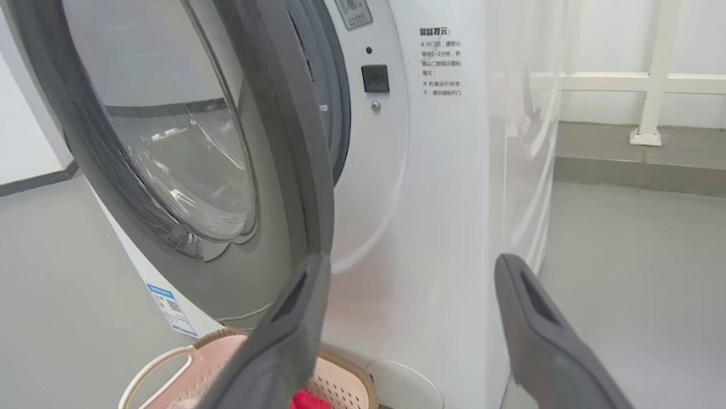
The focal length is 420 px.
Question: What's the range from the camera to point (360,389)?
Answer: 493 mm

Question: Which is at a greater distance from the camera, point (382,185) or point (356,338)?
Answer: point (356,338)

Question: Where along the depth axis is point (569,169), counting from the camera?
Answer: 1122 mm

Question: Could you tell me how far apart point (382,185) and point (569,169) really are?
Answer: 909 mm

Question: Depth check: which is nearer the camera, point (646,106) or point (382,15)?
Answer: point (382,15)

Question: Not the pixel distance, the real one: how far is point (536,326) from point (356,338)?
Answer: 470 mm

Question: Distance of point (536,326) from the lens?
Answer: 80 mm

